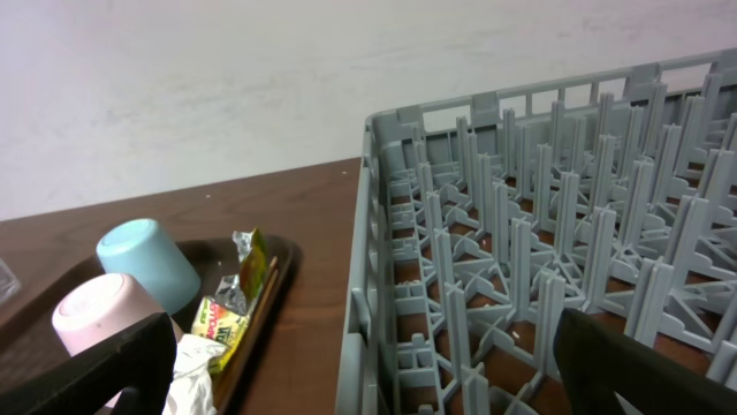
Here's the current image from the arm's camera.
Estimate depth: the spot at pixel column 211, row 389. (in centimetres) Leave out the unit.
25.7

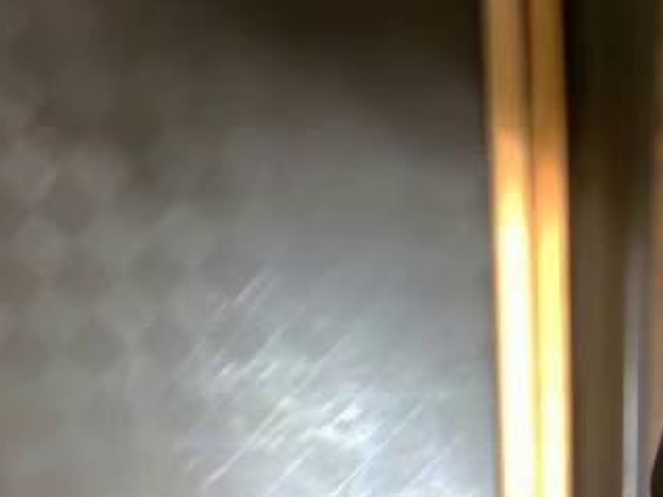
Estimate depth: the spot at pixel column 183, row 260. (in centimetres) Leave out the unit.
15.7

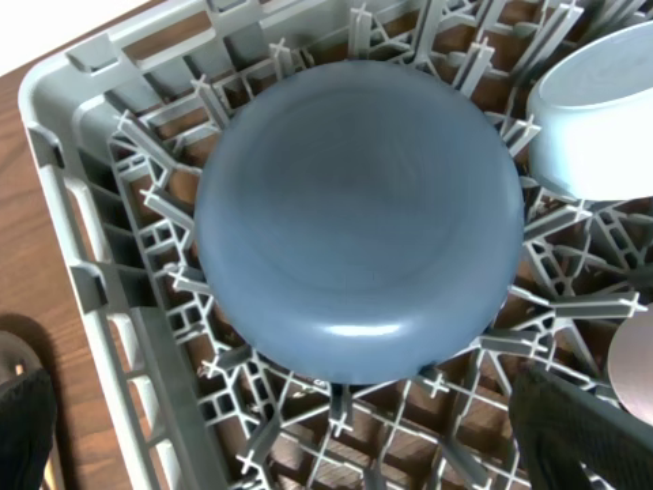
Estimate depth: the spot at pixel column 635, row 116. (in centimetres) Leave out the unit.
22.8

